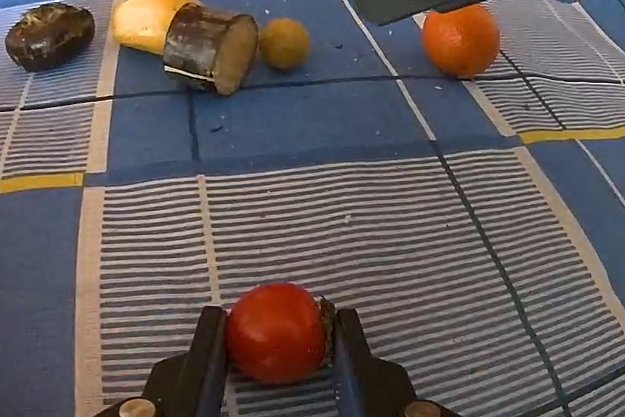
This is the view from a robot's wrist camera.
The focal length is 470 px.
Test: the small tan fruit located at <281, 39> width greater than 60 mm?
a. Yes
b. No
b. No
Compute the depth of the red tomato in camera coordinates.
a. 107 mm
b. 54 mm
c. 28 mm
a. 107 mm
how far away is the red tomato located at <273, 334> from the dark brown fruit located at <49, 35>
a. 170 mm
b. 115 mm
a. 170 mm
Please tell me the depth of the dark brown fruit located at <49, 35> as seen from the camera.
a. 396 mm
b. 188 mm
b. 188 mm
